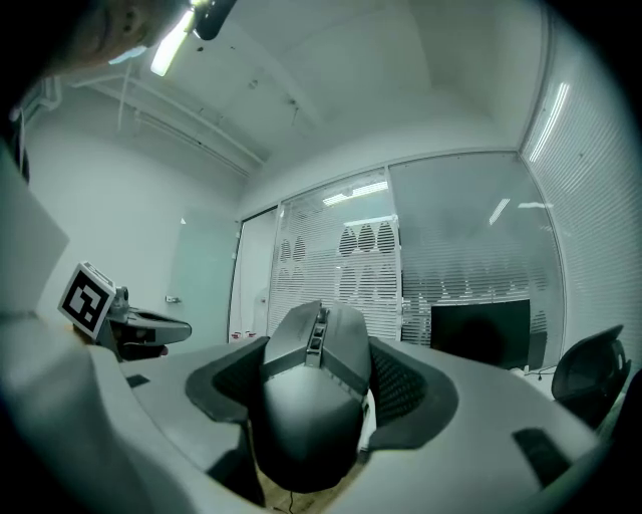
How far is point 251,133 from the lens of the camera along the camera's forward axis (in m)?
1.703

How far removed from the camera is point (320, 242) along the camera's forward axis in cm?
136.3

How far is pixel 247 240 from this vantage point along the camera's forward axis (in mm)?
2049

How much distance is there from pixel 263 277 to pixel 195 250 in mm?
977

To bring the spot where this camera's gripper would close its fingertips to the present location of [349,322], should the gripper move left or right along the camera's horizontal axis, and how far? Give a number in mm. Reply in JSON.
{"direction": "right", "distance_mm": 27}

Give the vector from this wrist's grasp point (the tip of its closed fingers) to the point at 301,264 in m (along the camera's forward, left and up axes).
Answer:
(1.319, 0.186, 0.012)

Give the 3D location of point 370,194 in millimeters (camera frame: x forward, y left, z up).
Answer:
(1196, -416, 562)

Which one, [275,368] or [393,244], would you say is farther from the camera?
[393,244]

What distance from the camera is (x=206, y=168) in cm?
171.1

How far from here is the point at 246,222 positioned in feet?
7.017

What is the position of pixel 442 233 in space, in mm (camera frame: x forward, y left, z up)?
(840, -803, 178)

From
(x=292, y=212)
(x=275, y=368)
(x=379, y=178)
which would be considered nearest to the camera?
(x=275, y=368)

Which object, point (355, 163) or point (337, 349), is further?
point (355, 163)

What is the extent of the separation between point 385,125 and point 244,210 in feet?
7.106

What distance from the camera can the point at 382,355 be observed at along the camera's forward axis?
0.254 ft

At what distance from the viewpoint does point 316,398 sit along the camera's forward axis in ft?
0.204

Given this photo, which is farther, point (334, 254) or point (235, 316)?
point (235, 316)

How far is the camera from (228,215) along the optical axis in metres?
1.992

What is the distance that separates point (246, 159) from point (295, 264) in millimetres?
2062

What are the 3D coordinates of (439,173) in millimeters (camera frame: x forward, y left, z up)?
(899, -912, 673)

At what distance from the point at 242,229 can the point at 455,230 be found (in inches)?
98.50

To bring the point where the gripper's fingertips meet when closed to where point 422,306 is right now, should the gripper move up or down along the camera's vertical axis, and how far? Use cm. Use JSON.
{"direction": "down", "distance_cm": 23.8}

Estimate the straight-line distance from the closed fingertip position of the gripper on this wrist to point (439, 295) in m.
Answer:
1.016

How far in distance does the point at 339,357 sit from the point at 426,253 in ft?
3.462

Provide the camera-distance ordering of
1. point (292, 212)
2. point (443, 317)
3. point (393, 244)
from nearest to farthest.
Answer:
point (443, 317) → point (393, 244) → point (292, 212)

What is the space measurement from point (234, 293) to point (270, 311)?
851mm

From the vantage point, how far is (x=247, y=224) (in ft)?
6.933
